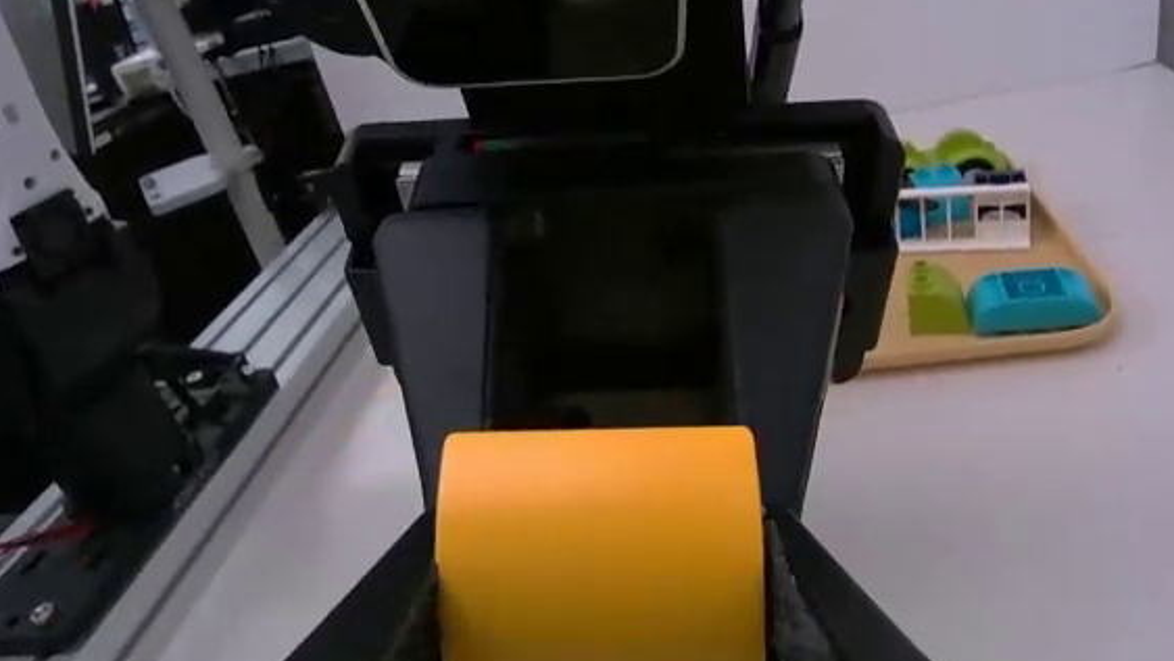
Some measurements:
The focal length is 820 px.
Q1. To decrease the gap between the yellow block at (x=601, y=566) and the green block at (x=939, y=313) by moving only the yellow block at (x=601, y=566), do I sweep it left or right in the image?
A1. right

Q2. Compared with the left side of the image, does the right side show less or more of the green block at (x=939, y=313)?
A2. more

